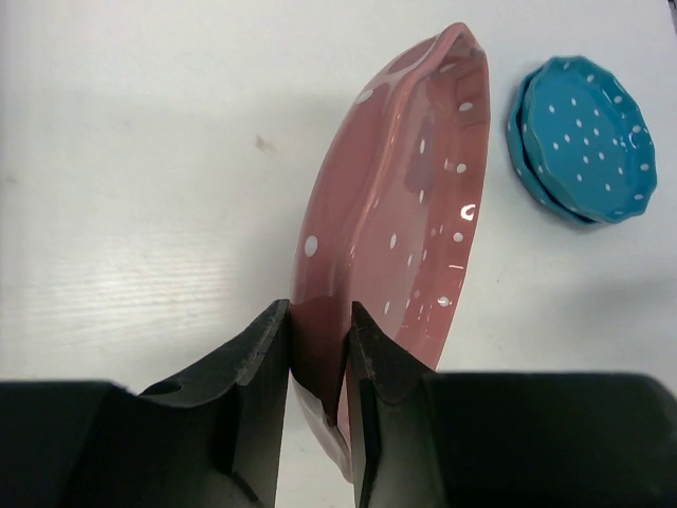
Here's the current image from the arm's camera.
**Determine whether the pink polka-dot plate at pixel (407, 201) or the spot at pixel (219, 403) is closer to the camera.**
The spot at pixel (219, 403).

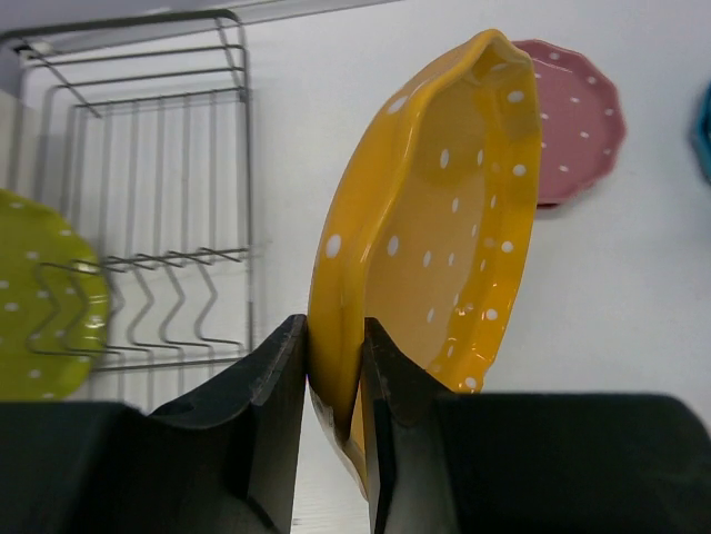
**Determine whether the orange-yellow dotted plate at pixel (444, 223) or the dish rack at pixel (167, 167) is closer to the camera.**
The orange-yellow dotted plate.

